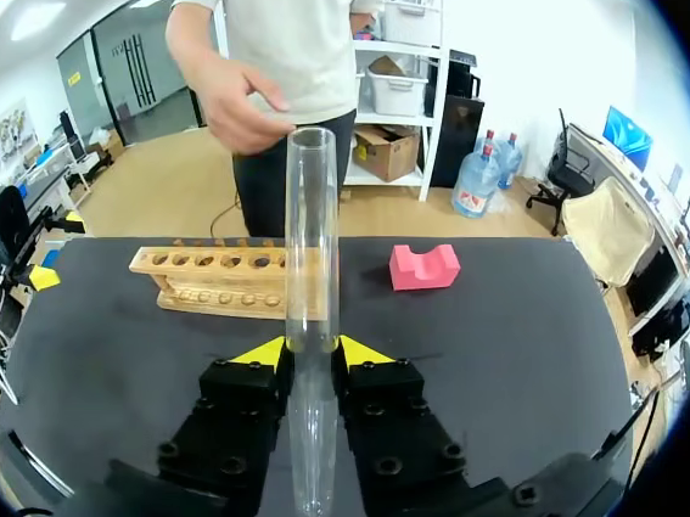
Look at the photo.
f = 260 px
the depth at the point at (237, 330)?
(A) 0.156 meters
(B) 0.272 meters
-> B
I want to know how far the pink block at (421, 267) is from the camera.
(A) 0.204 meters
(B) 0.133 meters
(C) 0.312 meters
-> C
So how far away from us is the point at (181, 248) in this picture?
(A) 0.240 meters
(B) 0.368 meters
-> A
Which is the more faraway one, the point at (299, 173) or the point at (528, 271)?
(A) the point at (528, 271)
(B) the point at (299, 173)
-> A
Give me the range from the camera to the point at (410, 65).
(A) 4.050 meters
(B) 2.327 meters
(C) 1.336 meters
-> C
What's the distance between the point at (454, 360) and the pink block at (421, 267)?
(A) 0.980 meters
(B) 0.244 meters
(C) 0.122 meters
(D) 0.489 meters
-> C
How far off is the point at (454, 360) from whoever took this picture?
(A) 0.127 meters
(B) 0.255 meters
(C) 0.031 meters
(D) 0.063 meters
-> B
